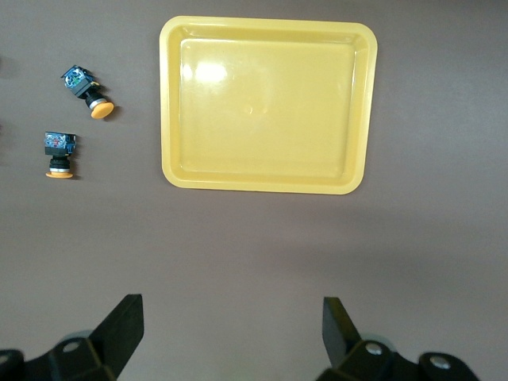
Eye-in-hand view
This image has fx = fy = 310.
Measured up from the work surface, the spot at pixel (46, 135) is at 1.0 in.
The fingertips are 15.2 in off the work surface.
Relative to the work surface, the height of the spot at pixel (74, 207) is 0.0 in.
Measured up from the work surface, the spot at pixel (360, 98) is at 0.6 in.
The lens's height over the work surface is 21.0 in.
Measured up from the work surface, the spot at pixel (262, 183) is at 0.8 in.
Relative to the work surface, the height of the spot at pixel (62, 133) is 0.7 in.
